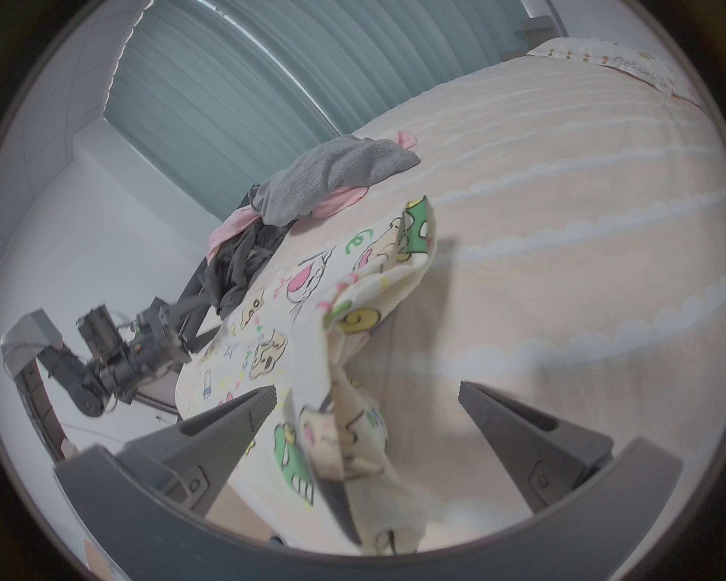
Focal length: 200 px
Is the point at 298,220 located more distant from the camera compared to the point at 301,145?
no
In three-dimensional space, how far apart are the point at 269,229 and the point at 476,448? Measure in metres. Use a full sentence.
The vector from the point at 269,229 to the point at 476,448 has a length of 0.497 meters.
Next, the distance between the point at 472,445 and the point at 477,419. Measure in metres. Use a full sentence.
Between the point at 472,445 and the point at 477,419, the distance is 0.015 meters.
What's the distance to the point at 378,186 from the camera position? Measure in metres. Use a full sentence.
The point at 378,186 is at a depth of 0.280 meters.
